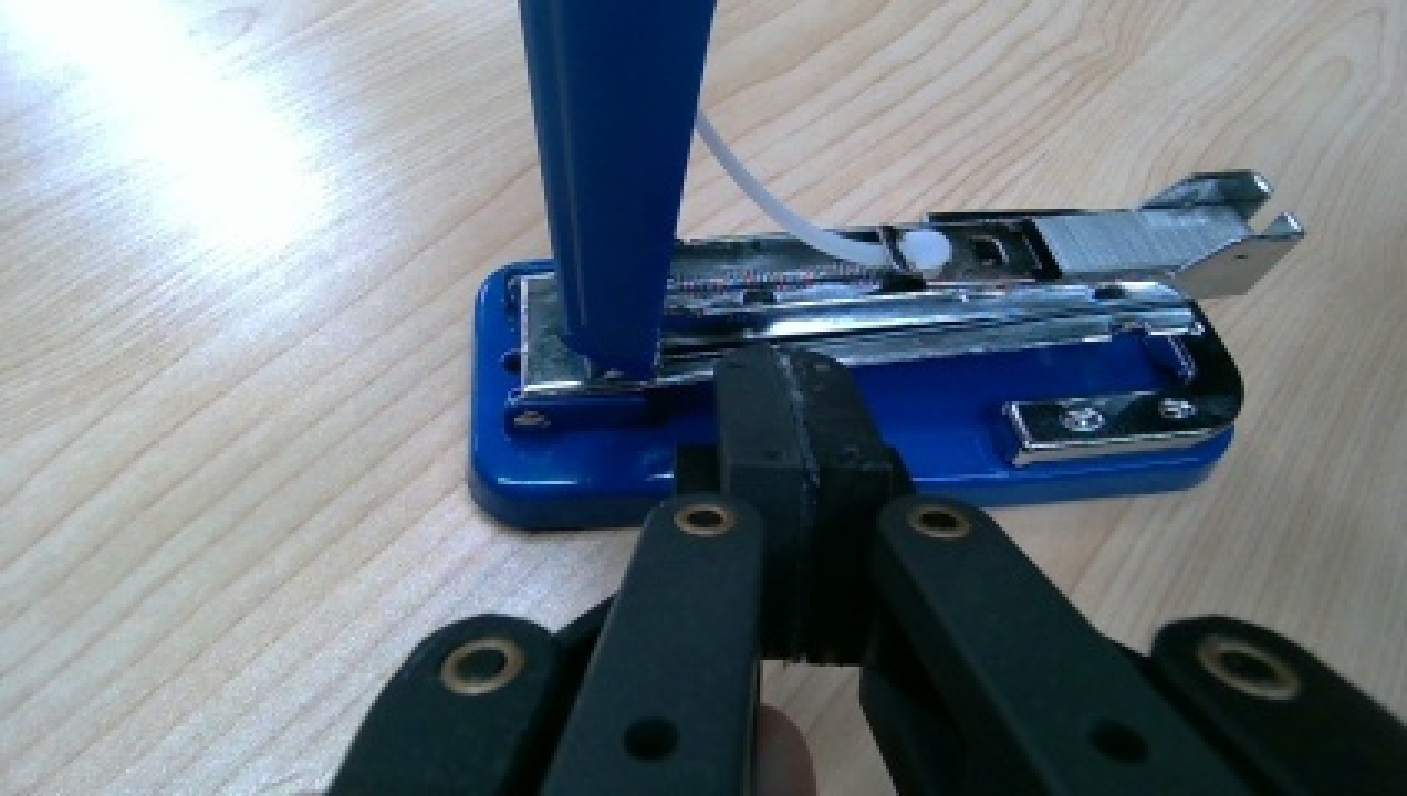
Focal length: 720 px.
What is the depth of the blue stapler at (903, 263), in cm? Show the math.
Real span ≈ 12.8 cm
Edge pixels: (516, 263), (1272, 263)
Span in pixels = 1272 - 516 = 756 px
Depth = focal length · real span / span in pixels = 720 · 12.8 / 756 = 12.2 cm
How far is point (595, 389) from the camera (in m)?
0.109
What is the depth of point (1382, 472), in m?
0.136
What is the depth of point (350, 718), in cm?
9.6
